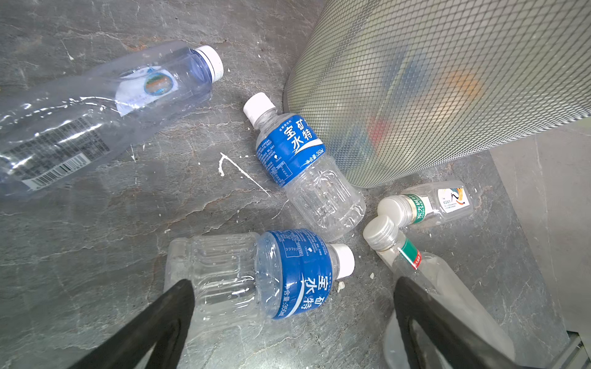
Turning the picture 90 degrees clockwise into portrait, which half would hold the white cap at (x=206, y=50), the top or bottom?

Top.

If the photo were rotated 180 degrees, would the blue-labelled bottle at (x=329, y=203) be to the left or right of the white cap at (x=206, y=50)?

Left.

